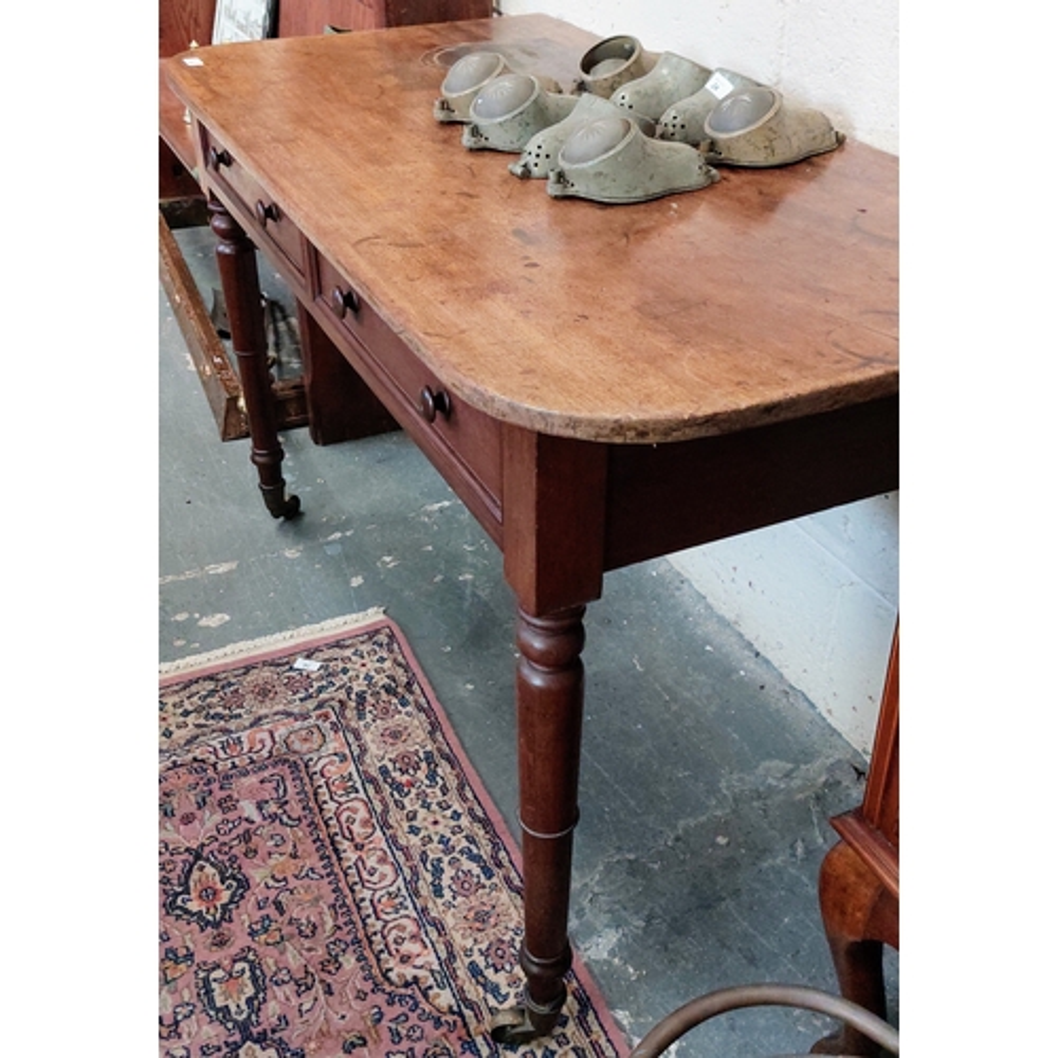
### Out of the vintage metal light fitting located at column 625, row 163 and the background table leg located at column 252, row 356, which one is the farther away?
background table leg

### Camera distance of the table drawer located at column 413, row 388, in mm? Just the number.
2019

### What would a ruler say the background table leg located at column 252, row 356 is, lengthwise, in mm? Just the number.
571

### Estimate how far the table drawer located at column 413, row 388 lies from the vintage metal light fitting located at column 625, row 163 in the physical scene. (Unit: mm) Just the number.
357

